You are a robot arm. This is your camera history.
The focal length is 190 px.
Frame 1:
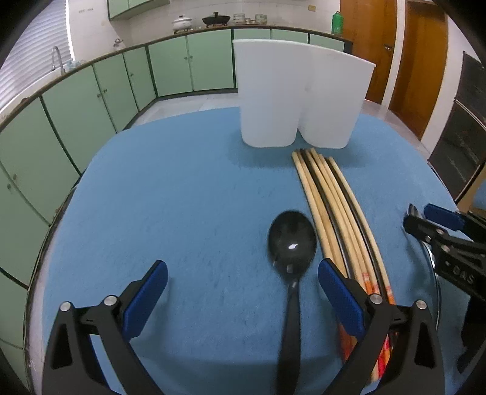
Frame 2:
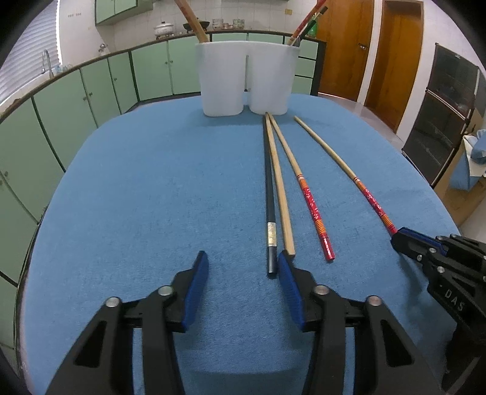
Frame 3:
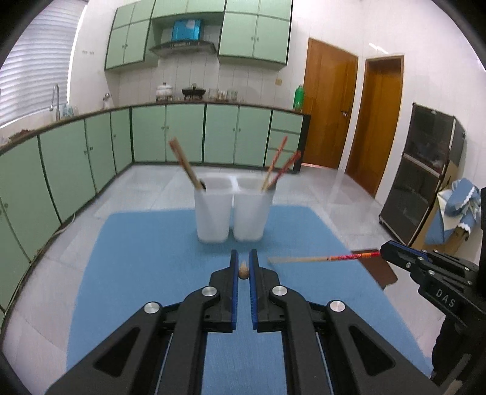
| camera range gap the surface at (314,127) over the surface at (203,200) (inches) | 81.4 |
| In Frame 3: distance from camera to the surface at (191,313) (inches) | 2.6 |
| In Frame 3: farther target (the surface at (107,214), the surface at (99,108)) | surface at (99,108) |
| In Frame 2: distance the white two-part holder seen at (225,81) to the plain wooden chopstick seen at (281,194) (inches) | 7.2 |
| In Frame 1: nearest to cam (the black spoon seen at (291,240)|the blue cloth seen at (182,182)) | black spoon |
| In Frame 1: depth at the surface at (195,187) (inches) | 7.0 |
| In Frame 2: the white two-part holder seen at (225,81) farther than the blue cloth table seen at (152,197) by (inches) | 2.2 |
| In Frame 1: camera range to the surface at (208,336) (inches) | 3.9 |
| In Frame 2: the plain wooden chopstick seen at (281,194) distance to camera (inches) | 6.2 |
